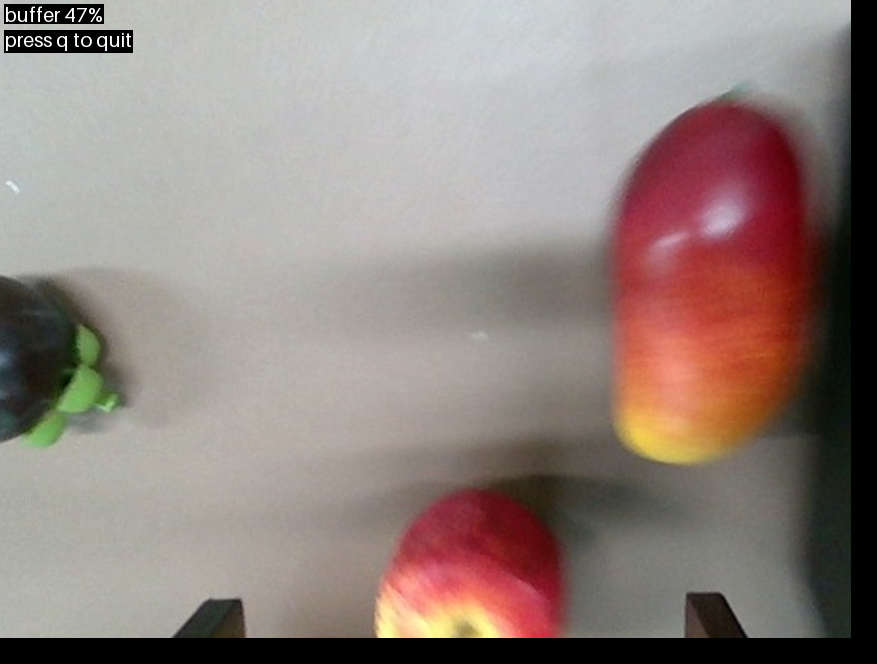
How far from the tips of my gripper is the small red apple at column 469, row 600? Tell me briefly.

0.088 m, roughly.

